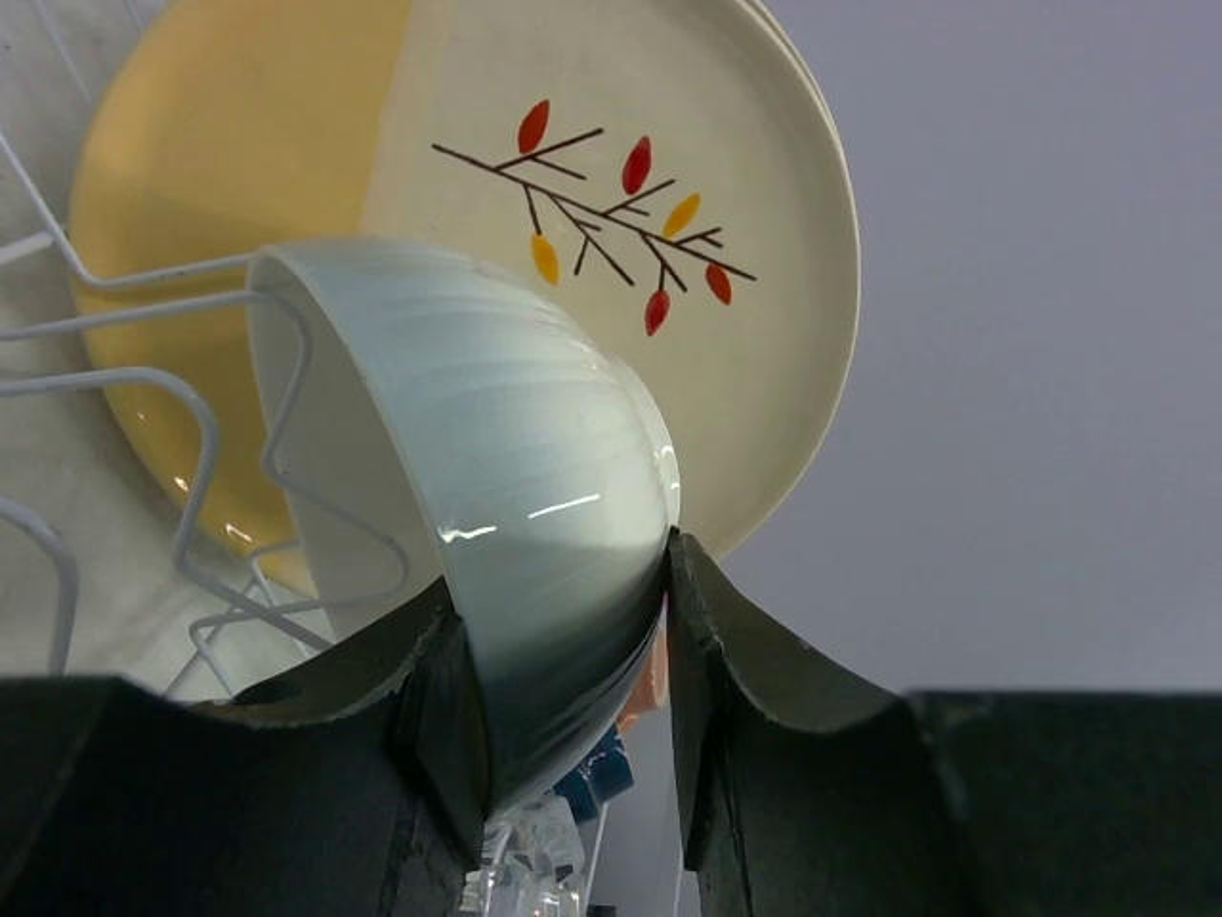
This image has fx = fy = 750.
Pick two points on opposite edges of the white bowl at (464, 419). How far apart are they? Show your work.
Real size ≈ 9.3 cm
Edges: (404, 244), (577, 758)
Size in pixels = sqrt((577 - 404)^2 + (758 - 244)^2) = 542 px
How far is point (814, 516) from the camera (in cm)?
56.0
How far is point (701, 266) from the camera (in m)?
0.20
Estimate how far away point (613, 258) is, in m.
0.20
